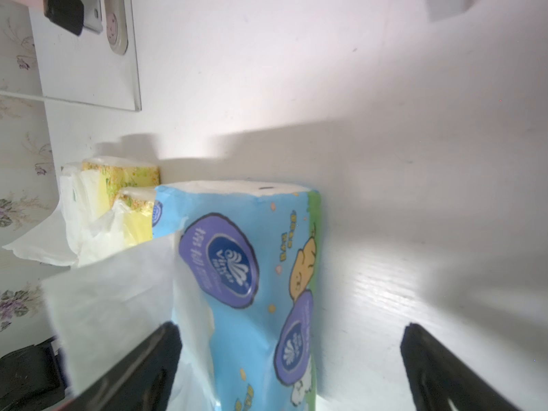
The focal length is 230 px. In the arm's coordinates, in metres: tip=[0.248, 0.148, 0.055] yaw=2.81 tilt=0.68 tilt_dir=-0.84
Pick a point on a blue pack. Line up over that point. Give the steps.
Blue pack: at (264, 256)
Where the gripper would land: (338, 284)
Gap right in the image ≈ -0.013 m
Gap up in the image ≈ 0.029 m
Image right, in the arm's axes = (cos(yaw), sin(yaw)) = (cos(2.81), sin(2.81)) = (-0.946, 0.326)
Image up, in the arm's axes = (-sin(yaw), cos(yaw)) = (-0.326, -0.946)
Move = gap right · image right + gap up · image up = -0.013 · (-0.946, 0.326) + 0.029 · (-0.326, -0.946) = (0.003, -0.032) m
New position = tip + move = (0.248, 0.148) + (0.003, -0.032) = (0.251, 0.116) m
Distance to move = √(0.003² + (-0.032)²) = 0.032 m
Already lined up (within 0.02 m)? 0.032 ≥ 0.02, so no
